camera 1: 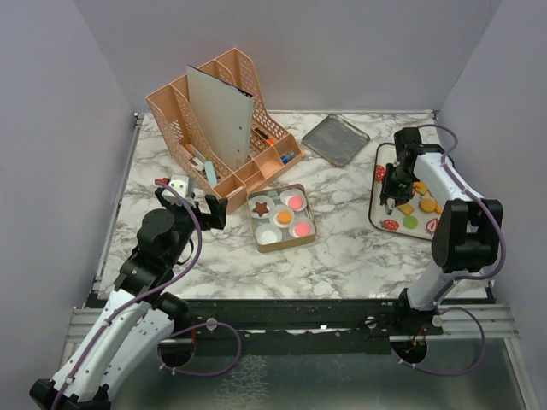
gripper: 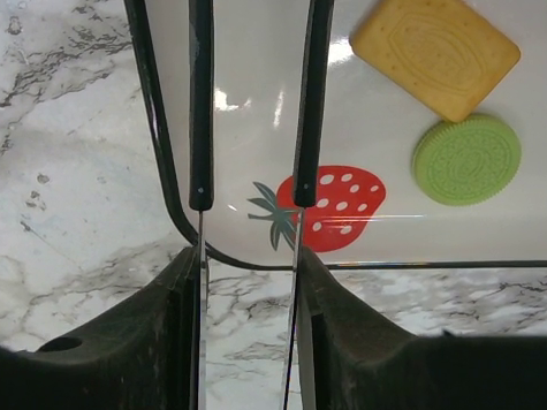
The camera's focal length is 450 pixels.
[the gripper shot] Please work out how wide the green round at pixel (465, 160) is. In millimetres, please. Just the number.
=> 45
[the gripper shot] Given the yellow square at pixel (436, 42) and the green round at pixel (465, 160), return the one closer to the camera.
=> yellow square
